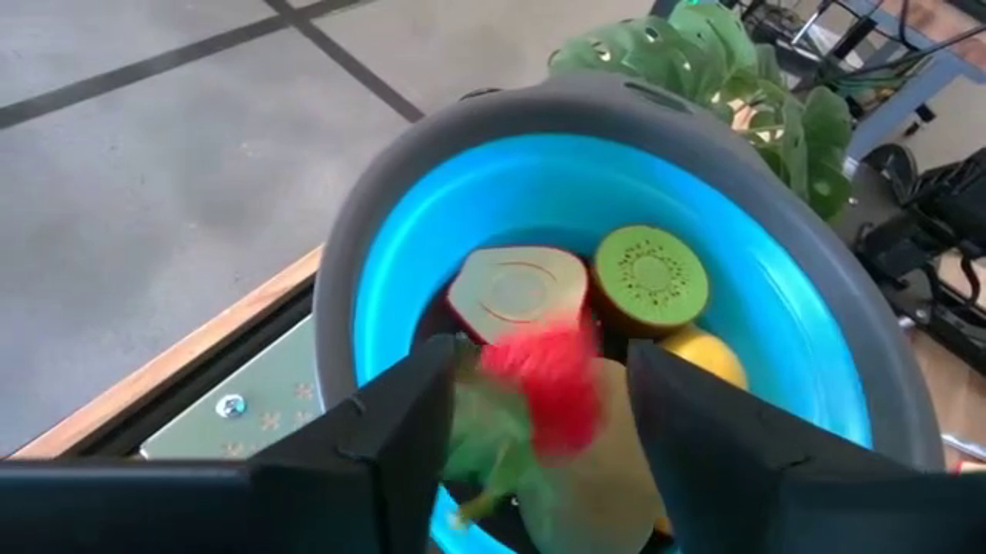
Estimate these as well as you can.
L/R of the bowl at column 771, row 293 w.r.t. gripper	right
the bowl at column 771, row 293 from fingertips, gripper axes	0.106 metres to the right, then 0.021 metres down, then 0.100 metres forward
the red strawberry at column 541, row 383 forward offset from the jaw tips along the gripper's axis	0.033 metres
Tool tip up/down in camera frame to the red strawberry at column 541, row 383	down
